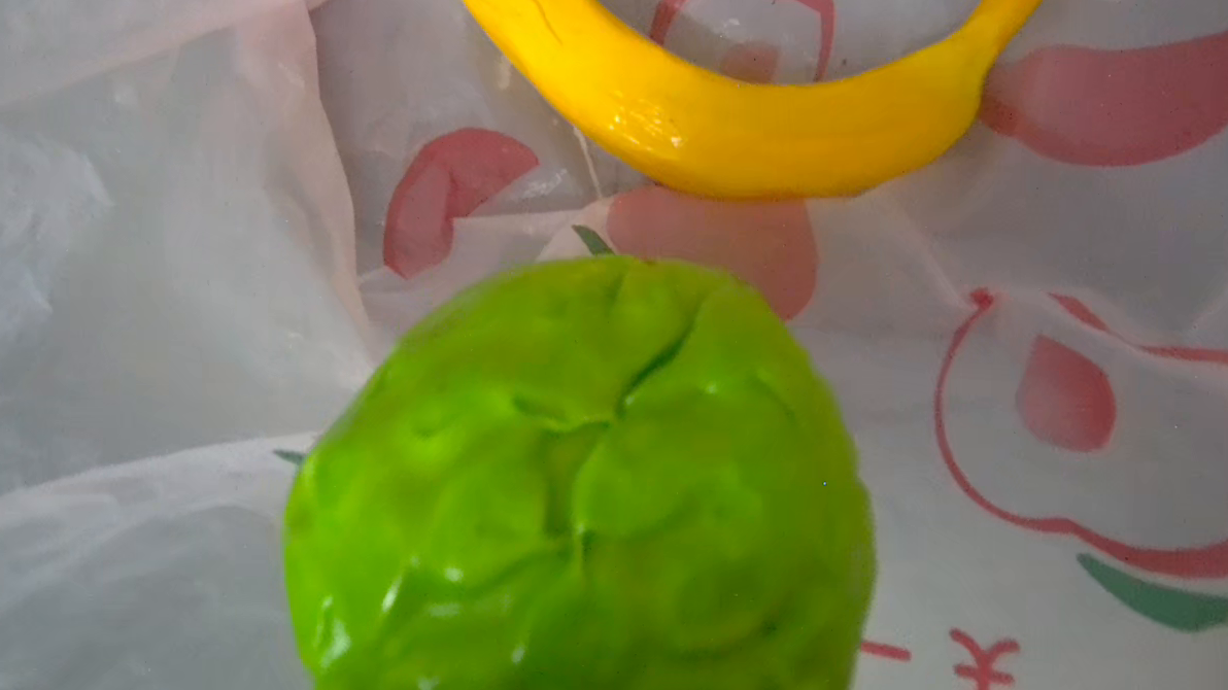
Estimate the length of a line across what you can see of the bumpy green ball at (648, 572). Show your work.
Actual size ≈ 6.3 cm
Edge pixels: (294, 611), (872, 548)
Apparent size = √((872 − 294)² + (611 − 548)²) = 581 px
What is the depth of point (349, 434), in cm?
7.8
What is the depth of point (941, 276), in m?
0.183
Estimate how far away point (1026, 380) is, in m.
0.179
